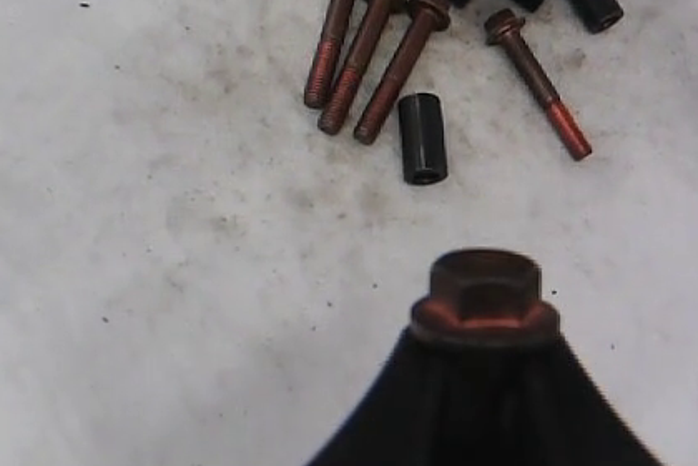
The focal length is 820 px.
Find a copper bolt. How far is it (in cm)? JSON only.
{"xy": [504, 27], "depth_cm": 35.8}
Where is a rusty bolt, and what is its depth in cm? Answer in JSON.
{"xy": [482, 302], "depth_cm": 10.5}
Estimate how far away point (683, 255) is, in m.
0.361
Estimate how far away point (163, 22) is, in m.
0.319
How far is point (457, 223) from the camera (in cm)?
32.9
